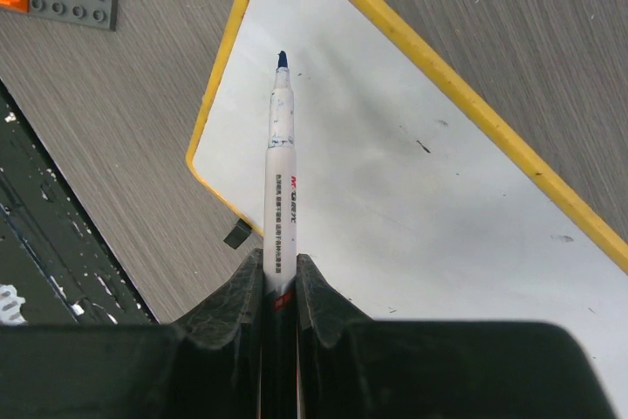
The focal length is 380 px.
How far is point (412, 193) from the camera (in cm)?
17.4
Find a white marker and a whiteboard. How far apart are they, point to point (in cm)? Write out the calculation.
White marker: at (280, 211), depth ~ 11.7 cm
Whiteboard: at (437, 237), depth ~ 18.7 cm
Gap across the image ~ 7.8 cm
Depth gap = 18.7 - 11.7 = 7.0 cm
Distance = sqrt(gap across the image**2 + depth gap**2) = sqrt(7.8**2 + 7.0**2) = 10.5 cm
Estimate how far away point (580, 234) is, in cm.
14.0
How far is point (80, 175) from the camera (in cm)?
32.6
